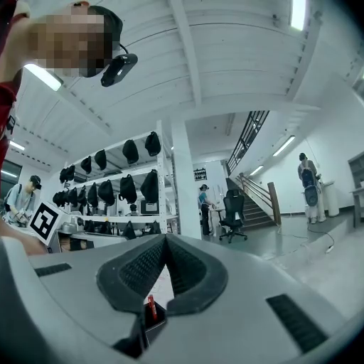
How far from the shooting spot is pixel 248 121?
3447mm

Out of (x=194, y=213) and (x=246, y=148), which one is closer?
(x=194, y=213)

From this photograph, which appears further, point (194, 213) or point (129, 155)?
point (194, 213)

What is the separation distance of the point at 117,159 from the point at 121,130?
43.78 inches

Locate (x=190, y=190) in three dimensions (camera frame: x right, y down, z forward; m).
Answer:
(0.106, 0.105, 1.274)

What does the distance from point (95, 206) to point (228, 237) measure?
288.2cm

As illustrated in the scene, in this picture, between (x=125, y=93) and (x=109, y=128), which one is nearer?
(x=125, y=93)

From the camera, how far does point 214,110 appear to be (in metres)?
1.656

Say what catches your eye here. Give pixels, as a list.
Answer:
- slim red marker (153, 308)

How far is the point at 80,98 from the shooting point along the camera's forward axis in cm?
106.2

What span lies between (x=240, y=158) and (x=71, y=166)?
5950 mm

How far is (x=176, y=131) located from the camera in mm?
1535

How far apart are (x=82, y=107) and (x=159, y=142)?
6.059 ft

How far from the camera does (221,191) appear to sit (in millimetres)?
3434

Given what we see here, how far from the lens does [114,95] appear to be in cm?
128.6

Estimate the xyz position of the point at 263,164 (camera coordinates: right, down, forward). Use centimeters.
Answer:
(383.4, -82.4, 449.4)

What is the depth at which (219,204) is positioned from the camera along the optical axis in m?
3.529

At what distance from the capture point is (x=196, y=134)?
5.105 metres
